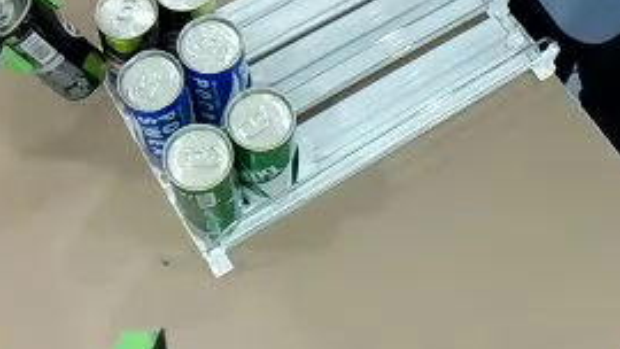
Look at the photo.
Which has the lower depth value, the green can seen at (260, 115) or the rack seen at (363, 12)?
The green can.
